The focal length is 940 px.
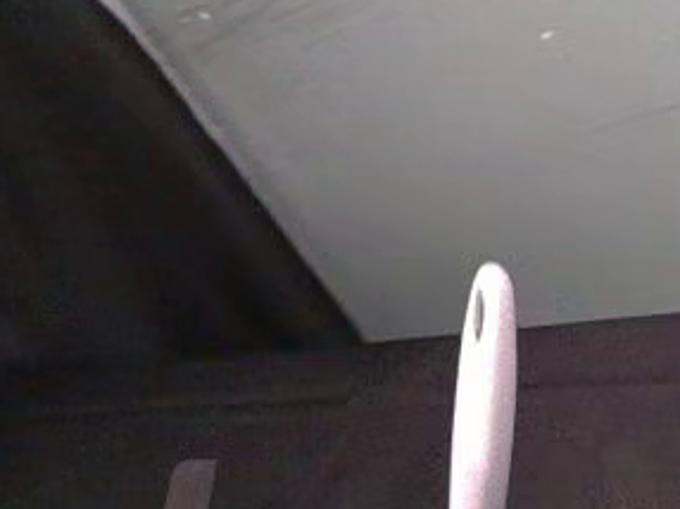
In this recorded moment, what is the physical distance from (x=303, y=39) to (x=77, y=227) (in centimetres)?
31.3

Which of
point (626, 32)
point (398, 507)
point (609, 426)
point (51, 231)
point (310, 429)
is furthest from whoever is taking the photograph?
point (51, 231)

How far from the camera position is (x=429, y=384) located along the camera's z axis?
495 millimetres

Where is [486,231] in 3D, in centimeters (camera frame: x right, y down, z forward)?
(13.8, -2.3, 88.9)

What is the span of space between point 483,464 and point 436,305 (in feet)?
2.684

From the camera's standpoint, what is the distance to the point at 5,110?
2.999ft

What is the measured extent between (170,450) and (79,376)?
9.35 inches

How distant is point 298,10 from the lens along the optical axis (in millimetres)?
823

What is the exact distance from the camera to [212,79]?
0.946 metres

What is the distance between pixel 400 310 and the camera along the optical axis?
40.77 inches

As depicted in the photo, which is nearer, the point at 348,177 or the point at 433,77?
the point at 433,77

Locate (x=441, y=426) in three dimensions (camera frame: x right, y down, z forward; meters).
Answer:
(0.049, 0.082, 0.464)

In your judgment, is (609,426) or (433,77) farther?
(433,77)

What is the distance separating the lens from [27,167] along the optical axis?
93.4 cm

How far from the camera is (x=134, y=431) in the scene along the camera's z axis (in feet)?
2.154

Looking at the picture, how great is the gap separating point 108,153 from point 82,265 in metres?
0.119

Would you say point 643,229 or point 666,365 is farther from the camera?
point 643,229

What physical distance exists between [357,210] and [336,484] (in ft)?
1.666

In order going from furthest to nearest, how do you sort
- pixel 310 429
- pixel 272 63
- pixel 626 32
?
1. pixel 272 63
2. pixel 626 32
3. pixel 310 429

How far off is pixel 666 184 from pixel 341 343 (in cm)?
44.2

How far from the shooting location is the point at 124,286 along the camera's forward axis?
99.4 centimetres

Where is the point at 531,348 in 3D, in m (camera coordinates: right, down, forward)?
(0.094, 0.045, 0.467)

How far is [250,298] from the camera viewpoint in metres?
1.026
